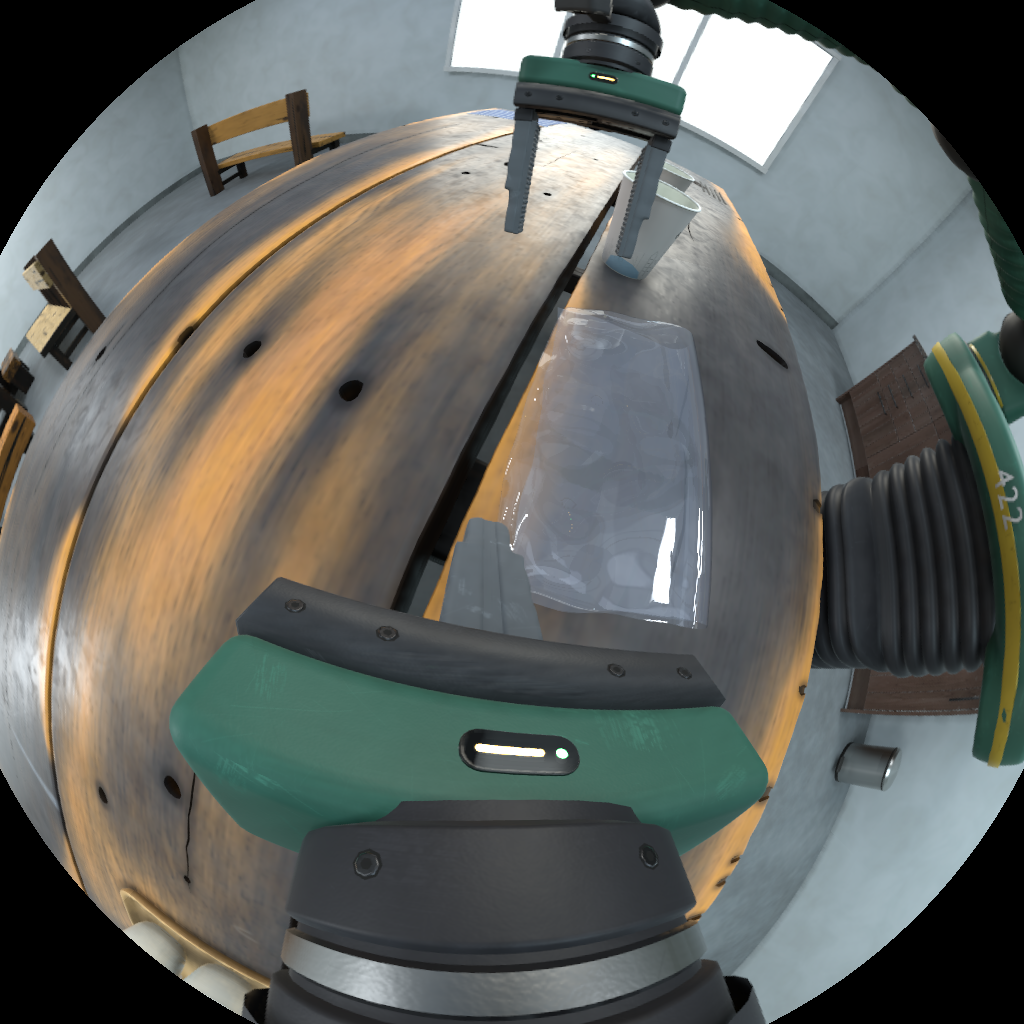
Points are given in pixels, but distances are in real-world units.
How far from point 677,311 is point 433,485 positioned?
1.104 feet

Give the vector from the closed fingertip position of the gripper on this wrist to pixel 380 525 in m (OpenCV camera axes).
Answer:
(-0.064, -0.007, 0.012)

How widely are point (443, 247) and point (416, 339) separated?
15.2cm

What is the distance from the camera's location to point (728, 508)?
245 mm

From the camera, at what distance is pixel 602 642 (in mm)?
198

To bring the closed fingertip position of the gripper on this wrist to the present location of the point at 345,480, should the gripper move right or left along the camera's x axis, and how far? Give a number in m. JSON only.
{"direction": "left", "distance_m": 0.090}

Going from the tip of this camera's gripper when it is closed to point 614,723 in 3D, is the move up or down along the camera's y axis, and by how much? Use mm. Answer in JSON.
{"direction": "down", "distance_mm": 24}

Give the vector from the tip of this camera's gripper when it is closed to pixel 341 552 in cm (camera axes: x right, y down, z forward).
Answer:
(-8.7, 0.9, 0.3)

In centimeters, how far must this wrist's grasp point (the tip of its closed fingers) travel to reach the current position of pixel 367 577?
7.3

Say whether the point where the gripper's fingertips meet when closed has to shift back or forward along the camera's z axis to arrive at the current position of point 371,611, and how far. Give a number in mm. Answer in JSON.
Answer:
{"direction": "back", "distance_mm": 117}

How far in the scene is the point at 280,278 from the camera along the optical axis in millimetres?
245

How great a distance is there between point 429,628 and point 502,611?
0.119 feet

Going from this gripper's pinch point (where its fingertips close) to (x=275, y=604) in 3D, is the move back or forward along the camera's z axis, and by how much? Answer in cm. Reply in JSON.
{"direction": "back", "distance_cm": 12.7}

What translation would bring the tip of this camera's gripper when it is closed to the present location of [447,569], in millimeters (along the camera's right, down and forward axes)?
(-23, 18, 13)

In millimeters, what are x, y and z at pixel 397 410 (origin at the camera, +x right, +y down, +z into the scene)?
(-78, -69, 221)

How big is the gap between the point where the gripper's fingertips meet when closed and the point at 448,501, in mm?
74

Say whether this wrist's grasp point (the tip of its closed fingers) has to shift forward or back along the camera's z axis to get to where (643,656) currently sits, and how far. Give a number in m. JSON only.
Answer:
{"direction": "back", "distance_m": 0.107}

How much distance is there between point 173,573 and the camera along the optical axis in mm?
157

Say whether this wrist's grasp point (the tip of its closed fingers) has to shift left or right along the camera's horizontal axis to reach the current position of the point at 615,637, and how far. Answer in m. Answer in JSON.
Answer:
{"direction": "right", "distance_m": 0.080}

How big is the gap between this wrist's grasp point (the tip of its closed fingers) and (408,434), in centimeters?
9.1
